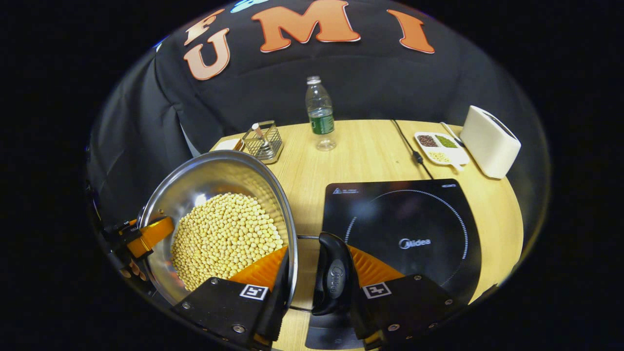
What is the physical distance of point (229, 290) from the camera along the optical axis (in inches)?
2.42

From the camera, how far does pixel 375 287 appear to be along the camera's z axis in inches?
2.57

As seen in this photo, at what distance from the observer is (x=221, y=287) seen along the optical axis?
0.062 metres

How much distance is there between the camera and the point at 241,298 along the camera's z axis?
5.7 centimetres

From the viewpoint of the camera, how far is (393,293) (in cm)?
5.7
